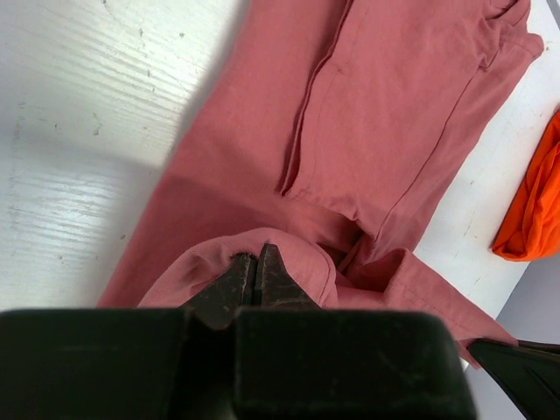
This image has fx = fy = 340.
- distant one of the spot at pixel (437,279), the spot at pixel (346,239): the spot at pixel (346,239)
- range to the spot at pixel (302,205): 25.8 cm
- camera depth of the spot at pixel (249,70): 20.2 cm
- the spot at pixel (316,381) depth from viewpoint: 3.1 cm
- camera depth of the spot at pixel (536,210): 44.1 cm
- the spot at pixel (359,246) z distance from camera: 29.6 cm
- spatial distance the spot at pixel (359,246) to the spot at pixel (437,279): 6.8 cm
